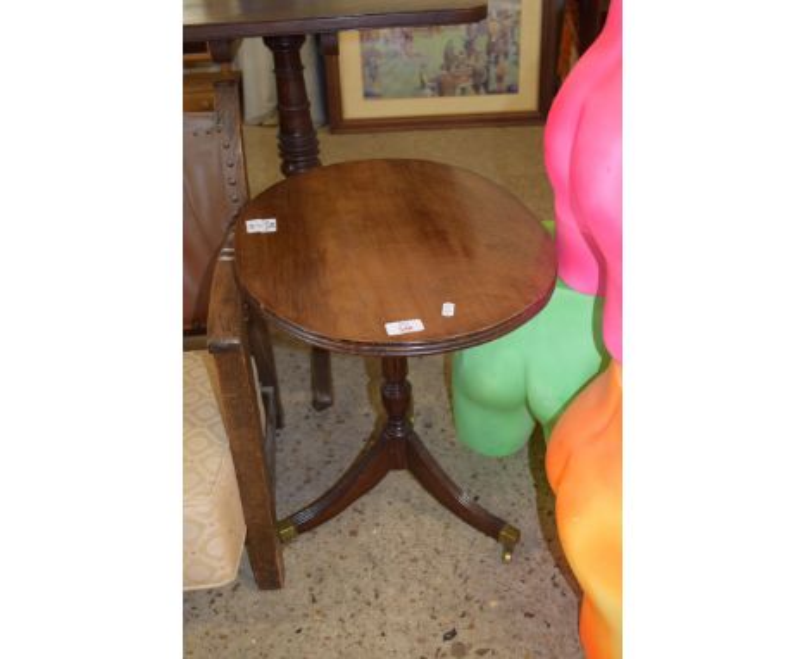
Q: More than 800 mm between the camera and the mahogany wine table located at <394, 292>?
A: Yes
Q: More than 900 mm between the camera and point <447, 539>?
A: Yes
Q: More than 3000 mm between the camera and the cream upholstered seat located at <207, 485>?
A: No
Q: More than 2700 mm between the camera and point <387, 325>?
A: No
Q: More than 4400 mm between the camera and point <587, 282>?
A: No
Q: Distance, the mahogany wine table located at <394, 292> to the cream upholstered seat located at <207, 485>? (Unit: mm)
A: Best guess: 403 mm.
